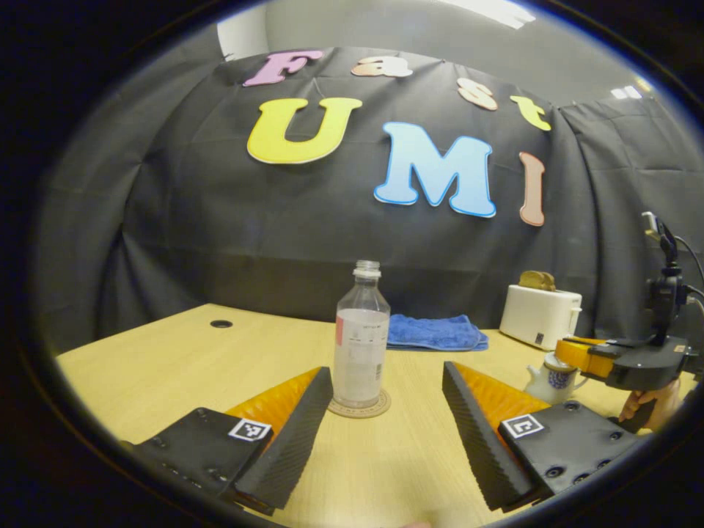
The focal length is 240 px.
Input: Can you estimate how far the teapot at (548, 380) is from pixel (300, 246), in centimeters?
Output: They're about 63.7 centimeters apart.
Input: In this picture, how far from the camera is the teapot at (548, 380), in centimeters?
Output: The teapot at (548, 380) sits about 19.2 centimeters away.
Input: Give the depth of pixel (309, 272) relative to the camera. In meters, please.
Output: 0.636 meters from the camera.
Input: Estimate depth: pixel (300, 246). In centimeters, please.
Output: It's about 62.9 centimeters away.
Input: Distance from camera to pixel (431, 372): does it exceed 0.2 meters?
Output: Yes.
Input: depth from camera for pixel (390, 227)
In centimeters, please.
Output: The camera is 62.6 centimeters from pixel (390, 227).
